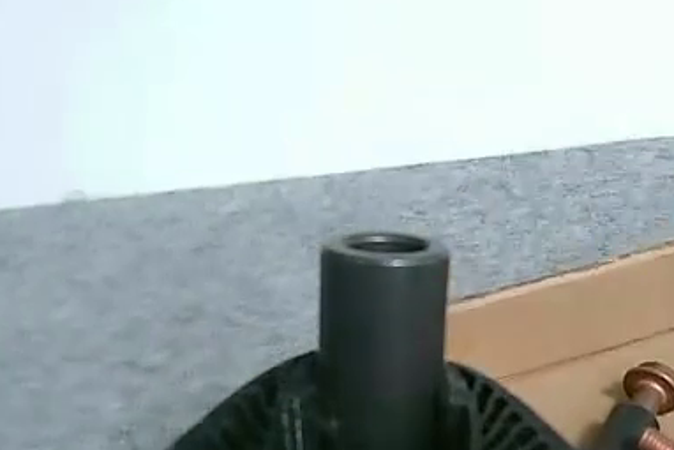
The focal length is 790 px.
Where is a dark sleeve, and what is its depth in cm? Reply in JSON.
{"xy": [381, 359], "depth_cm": 11.2}
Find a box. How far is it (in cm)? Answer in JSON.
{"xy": [595, 304], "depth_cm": 30.1}
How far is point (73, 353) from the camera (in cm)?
34.7
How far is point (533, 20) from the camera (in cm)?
43.3
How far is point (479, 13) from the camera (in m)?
0.430
